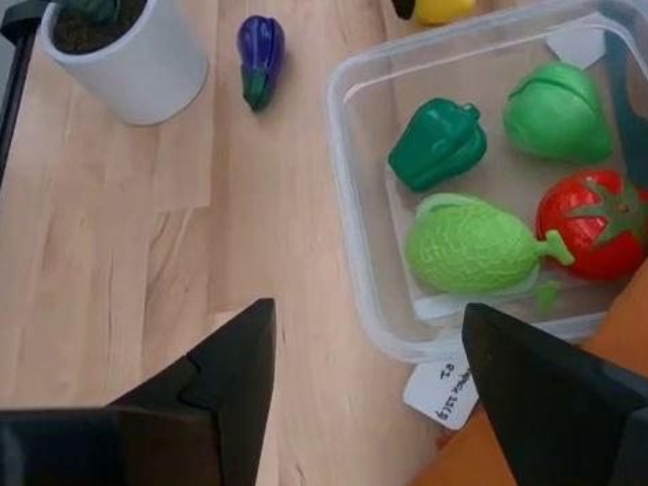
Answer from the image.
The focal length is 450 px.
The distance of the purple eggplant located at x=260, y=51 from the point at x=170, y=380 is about 12 inches.
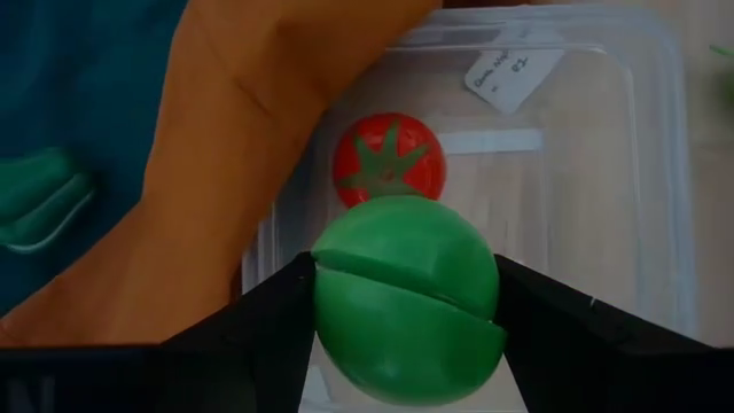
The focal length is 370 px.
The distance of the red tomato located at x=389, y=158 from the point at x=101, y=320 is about 7 inches.
